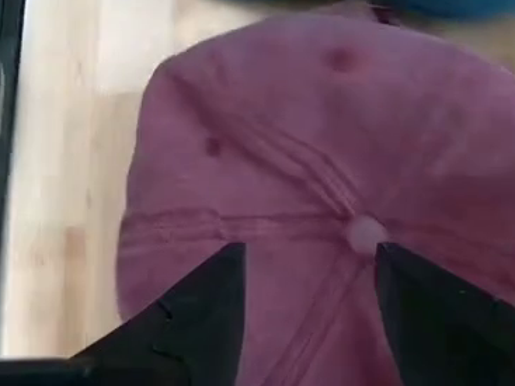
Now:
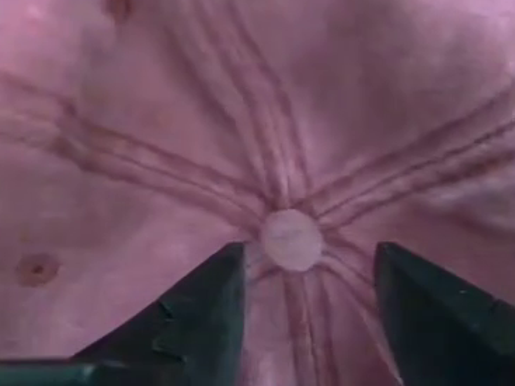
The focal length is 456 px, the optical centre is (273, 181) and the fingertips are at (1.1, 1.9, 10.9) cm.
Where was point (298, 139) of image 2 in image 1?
[343, 176]
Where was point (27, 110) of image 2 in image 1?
[197, 222]
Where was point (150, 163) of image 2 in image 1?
[266, 226]
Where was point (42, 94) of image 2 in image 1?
[201, 211]
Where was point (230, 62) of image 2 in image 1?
[286, 151]
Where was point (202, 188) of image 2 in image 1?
[302, 227]
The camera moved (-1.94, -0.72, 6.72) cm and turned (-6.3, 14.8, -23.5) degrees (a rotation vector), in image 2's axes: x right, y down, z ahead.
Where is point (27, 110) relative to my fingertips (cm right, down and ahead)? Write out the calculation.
Same point in image 1: (197, 222)
Lens distortion: small
Without the rotation = (197, 222) rotated by (6.3, -14.8, 23.5) degrees = (70, 112)
Shift in x = 70 − 27 = 43 px
Pixels from centre = 70 − 273 = -203 px
Depth = (focal length × move right − pixels from centre × move ahead) / shift = (456 × (-1.94) − (-203) × 6.72) / 43 = (-884.64 − (-1364.16)) / 43 = 479.52 / 43 = 11.2 cm
Right of the camera = (x − centre x) × depth / focal length = (27 − 273) × 11.2 / 456 = -6.0 cm
Down from the camera = (y − centre y) × depth / focal length = (110 − 181) × 11.2 / 456 = -1.7 cm
From the fingertips = (right, down, depth) − fingertips = (-6.0, -1.7, 11.2) − (1.1, 1.9, 10.9) = (-7.1, -3.6, 0.3) cm
Would closing now pinch that exact spot? no
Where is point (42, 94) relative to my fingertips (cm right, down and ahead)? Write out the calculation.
Same point in image 1: (201, 211)
Lens distortion: small
Without the rotation = (201, 211) rotated by (6.3, -14.8, 23.5) degrees = (79, 103)
Shift in x = 79 − 42 = 37 px
Pixels from centre = 79 − 273 = -194 px
Depth = (focal length × move right − pixels from centre × move ahead) / shift = (456 × (-1.94) − (-194) × 6.72) / 37 = (-884.64 − (-1303.68)) / 37 = 419.04 / 37 = 11.3 cm
Right of the camera = (x − centre x) × depth / focal length = (42 − 273) × 11.3 / 456 = -5.7 cm
Down from the camera = (y − centre y) × depth / focal length = (94 − 181) × 11.3 / 456 = -2.2 cm
From the fingertips = (right, down, depth) − fingertips = (-5.7, -2.2, 11.3) − (1.1, 1.9, 10.9) = (-6.8, -4.1, 0.4) cm
Would closing now pinch that exact spot? no
